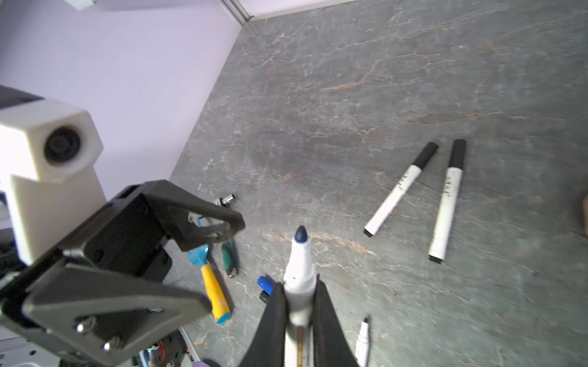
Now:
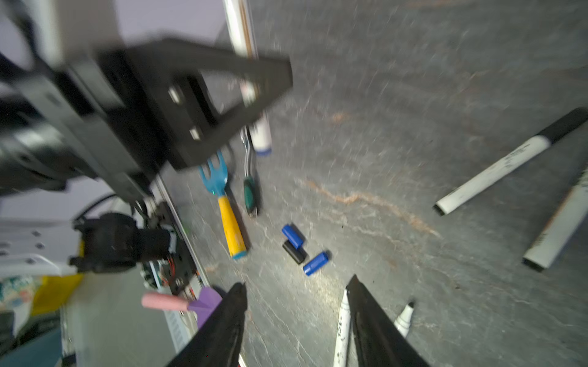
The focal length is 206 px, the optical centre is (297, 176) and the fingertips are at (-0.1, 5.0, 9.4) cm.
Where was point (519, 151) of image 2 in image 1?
[404, 178]
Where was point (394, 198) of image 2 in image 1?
[338, 231]
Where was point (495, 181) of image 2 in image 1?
[397, 201]
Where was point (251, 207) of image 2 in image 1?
[230, 268]
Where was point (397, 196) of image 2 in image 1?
[340, 229]
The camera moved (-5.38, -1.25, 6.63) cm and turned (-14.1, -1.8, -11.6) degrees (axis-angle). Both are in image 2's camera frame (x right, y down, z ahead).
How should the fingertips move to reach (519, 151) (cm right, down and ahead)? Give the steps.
In image 1: (404, 178)
Lens distortion: small
Without the rotation = (404, 178) rotated by (14.1, 1.8, 11.6) degrees = (417, 150)
Parallax in x = 417 - 519 = -102 px
Pixels from centre = 417 - 297 = 120 px
Depth = (focal length * move right - pixels from centre * move ahead) / parallax = (206 * (-5.38) - 120 * 6.63) / (-102) = (-1108.28 - 795.6) / (-102) = -1903.88 / (-102) = 18.7 cm
Right of the camera ~ 20.2 cm
Down from the camera ~ -2.1 cm
Offset = (right, down, depth) - fingertips = (20.2, -2.1, 18.7) - (-0.1, 5.0, 9.4) = (20.3, -7.1, 9.3) cm
Between the fingers? no
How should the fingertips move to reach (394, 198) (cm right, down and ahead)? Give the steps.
In image 1: (338, 231)
Lens distortion: small
Without the rotation = (338, 231) rotated by (14.1, 1.8, 11.6) degrees = (337, 187)
Parallax in x = 337 - 394 = -57 px
Pixels from centre = 337 - 297 = 40 px
Depth = (focal length * move right - pixels from centre * move ahead) / parallax = (206 * (-5.38) - 40 * 6.63) / (-57) = (-1108.28 - 265.2) / (-57) = -1373.48 / (-57) = 24.1 cm
Right of the camera ~ 11.4 cm
Down from the camera ~ 2.4 cm
Offset = (right, down, depth) - fingertips = (11.4, 2.4, 24.1) - (-0.1, 5.0, 9.4) = (11.5, -2.6, 14.7) cm
Between the fingers? no
